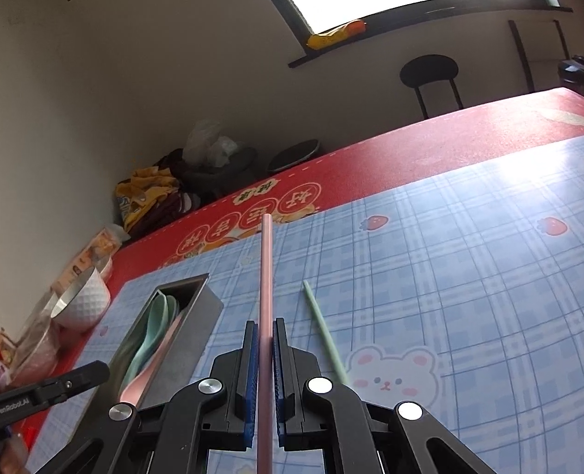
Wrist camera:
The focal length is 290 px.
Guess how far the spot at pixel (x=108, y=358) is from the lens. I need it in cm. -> 31.8 cm
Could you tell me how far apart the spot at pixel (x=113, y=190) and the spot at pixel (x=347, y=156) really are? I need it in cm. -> 96.3 cm
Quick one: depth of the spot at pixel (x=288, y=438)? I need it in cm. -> 6.1 cm
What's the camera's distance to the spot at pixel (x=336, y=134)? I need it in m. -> 1.151 m
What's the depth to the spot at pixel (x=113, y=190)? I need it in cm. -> 98.6 cm
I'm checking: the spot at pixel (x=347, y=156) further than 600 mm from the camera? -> no
